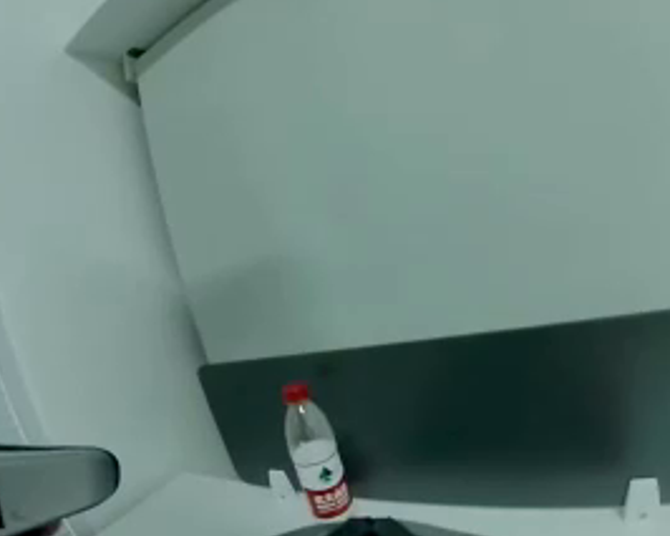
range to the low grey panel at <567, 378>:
34 cm
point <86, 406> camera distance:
66 cm
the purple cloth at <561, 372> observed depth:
not in the image
